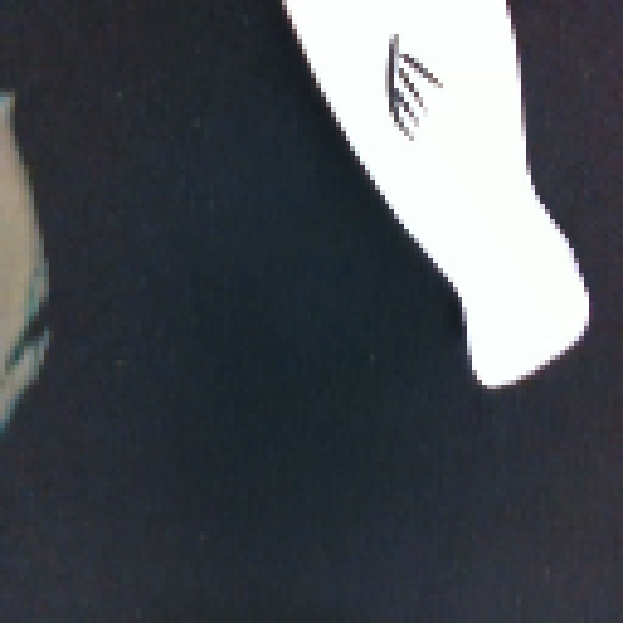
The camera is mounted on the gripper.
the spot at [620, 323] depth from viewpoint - 11.9 cm
